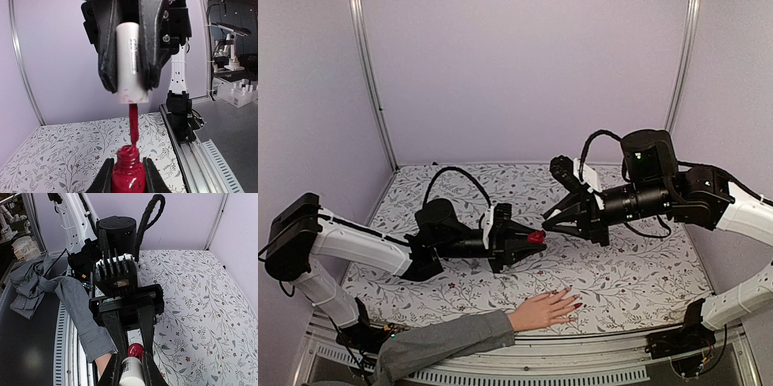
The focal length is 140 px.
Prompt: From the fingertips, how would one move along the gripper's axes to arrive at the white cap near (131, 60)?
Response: Right by 0.1 centimetres / up by 7.4 centimetres / forward by 0.4 centimetres

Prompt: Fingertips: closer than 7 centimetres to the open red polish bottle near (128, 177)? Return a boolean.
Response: True

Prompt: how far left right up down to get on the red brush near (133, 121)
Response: Right by 0.3 centimetres / up by 4.5 centimetres

